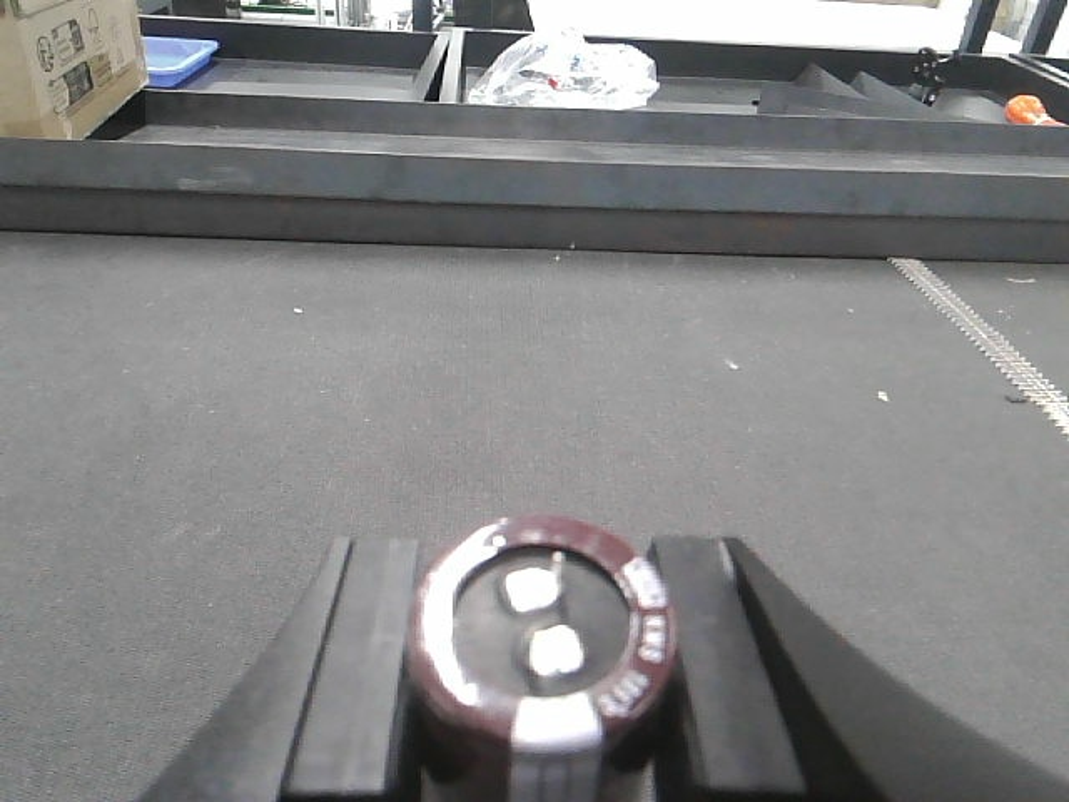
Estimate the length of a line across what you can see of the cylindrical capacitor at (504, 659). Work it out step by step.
Physical size ≈ 2.8 cm
Endpoints: (408, 659), (673, 659)
Apparent size = 673 - 408 = 265 px
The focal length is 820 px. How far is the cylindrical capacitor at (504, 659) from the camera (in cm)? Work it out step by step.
Depth = focal length · physical size / apparent size = 820 · 2.8 / 265 = 8.7 cm
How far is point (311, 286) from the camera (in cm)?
64.0
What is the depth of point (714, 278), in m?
0.699
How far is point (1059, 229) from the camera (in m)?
0.763
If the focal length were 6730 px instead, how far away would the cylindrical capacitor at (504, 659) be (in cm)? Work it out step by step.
Depth = focal length · physical size / apparent size = 6730 · 2.8 / 265 = 71.1 cm
